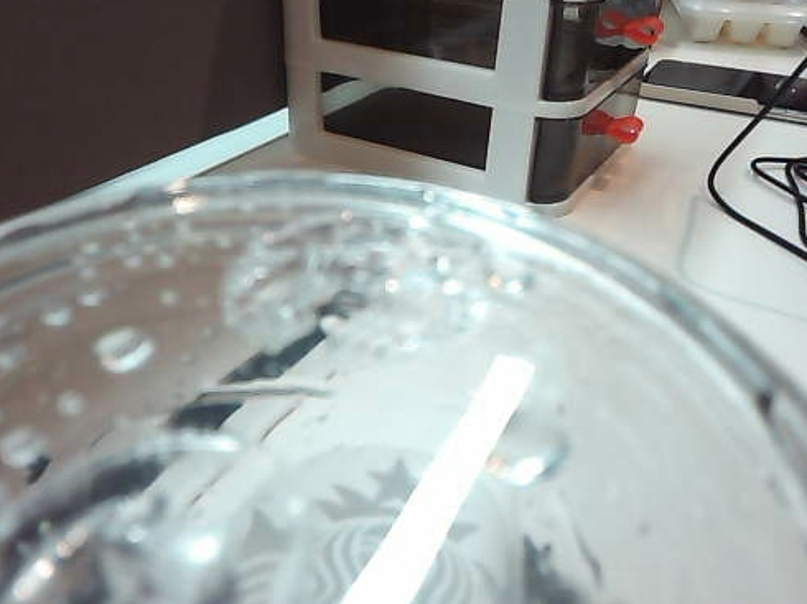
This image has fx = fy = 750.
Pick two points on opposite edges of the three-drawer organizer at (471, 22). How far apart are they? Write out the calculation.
True span ≈ 18.2 cm
Opposite edges: (287, 41), (654, 41)
Apparent span = 654 − 287 = 367 px
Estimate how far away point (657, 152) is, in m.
0.436
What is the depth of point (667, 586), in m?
0.181
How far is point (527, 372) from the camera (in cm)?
25.5
